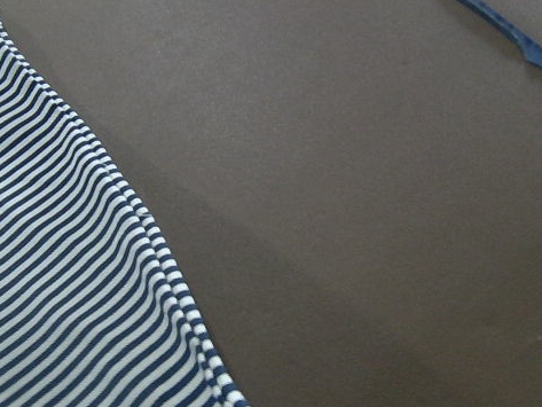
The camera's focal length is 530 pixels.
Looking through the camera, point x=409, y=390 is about 20 cm away.
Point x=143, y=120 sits 26 cm from the camera.
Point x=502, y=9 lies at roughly 25 cm from the camera.
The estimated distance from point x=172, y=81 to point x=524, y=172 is 17 cm.
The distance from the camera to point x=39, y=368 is 22 cm.
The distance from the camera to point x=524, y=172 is 23 cm.
